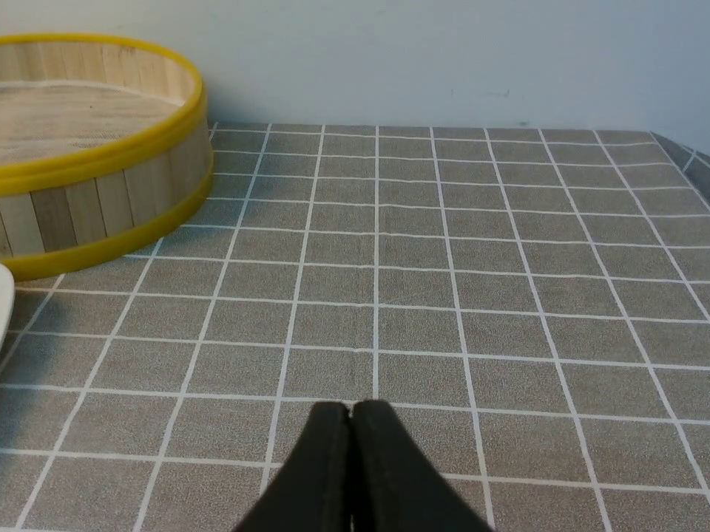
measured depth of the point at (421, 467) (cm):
9.0
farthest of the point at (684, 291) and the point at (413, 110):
point at (413, 110)
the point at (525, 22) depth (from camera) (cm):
54.4
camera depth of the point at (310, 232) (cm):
44.0
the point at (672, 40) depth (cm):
55.0
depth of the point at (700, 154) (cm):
60.0
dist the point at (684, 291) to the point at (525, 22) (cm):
26.6
